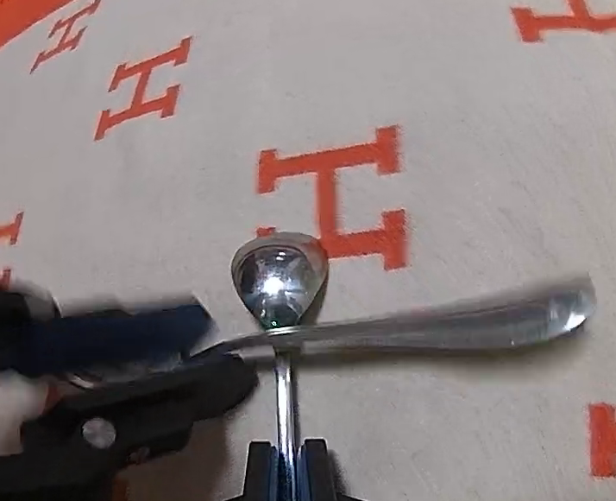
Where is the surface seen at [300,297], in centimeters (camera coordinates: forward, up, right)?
(13.5, -1.2, -0.2)

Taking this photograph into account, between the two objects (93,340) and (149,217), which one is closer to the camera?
(93,340)

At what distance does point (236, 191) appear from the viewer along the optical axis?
16.6 centimetres

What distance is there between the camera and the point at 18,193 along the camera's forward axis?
0.758ft

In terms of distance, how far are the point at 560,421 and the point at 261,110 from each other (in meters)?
0.132

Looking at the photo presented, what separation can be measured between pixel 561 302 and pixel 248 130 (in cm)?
11.3

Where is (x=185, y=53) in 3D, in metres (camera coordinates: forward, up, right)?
(0.210, 0.085, -0.050)

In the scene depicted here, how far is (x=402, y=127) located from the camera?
0.149 meters

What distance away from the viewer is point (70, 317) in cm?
11.5

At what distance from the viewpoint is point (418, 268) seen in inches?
5.14

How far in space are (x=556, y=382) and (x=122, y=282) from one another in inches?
5.40

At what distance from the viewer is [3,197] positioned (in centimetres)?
23.8

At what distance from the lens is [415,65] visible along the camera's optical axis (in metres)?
0.156

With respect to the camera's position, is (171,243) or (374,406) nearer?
(374,406)

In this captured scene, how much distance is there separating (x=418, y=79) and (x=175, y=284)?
0.321ft

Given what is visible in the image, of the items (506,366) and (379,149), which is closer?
(506,366)

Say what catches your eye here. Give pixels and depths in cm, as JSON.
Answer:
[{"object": "fork", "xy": [431, 326], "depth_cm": 11.8}, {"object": "spoon", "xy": [280, 282], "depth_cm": 13.6}]

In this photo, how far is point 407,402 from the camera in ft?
0.389
